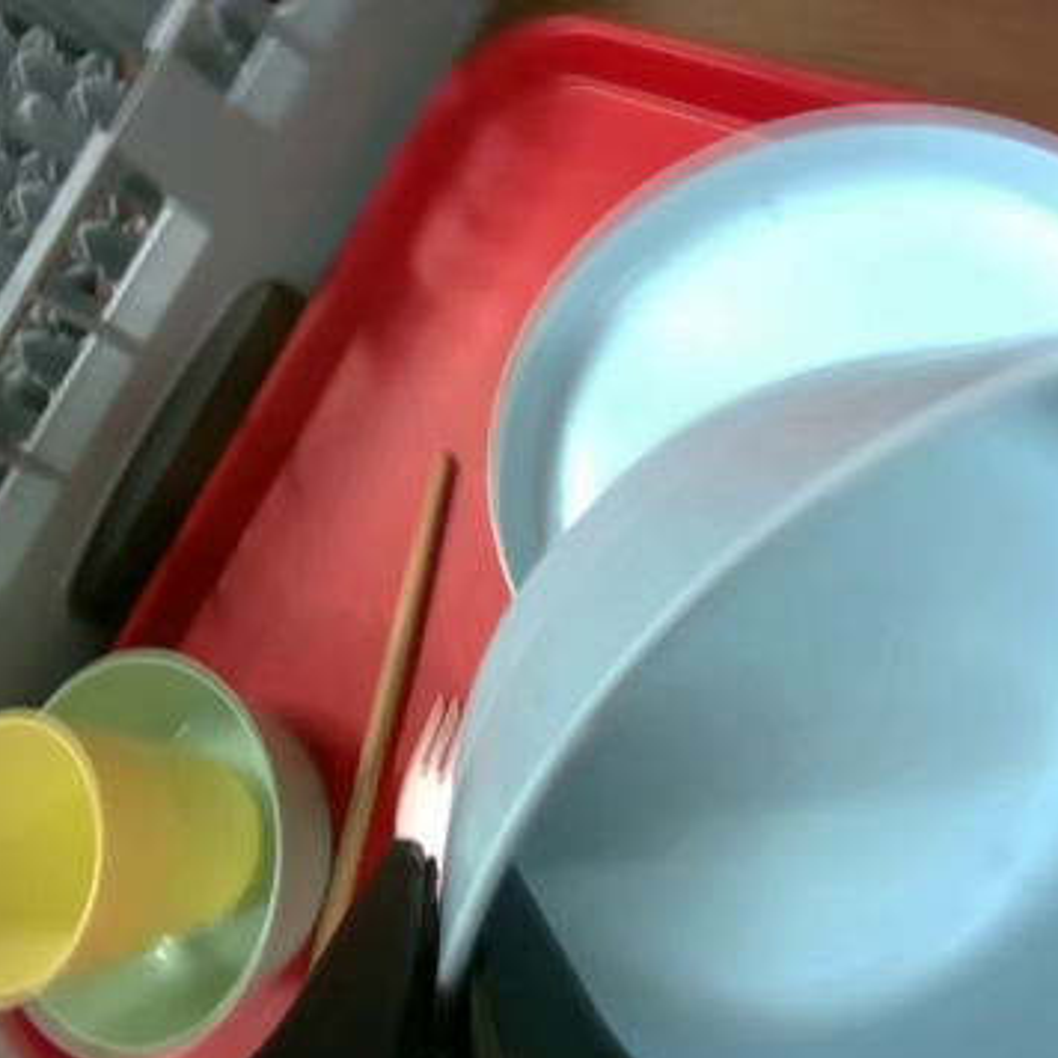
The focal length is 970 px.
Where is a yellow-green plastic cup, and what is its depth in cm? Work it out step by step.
Pixel: (25, 890)
Edge pixels: (18, 712), (121, 959)
Size in the image = √((121 − 18)² + (959 − 712)²) = 268 px
Actual size ≈ 7.3 cm
Depth = focal length × actual size / size in the image = 970 × 7.3 / 268 = 26.4 cm
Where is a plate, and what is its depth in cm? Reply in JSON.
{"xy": [884, 227], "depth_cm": 26.4}
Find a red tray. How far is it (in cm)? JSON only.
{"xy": [586, 102], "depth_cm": 32.8}
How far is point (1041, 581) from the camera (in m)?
0.121
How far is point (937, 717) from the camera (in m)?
0.126
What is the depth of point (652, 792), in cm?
12.8
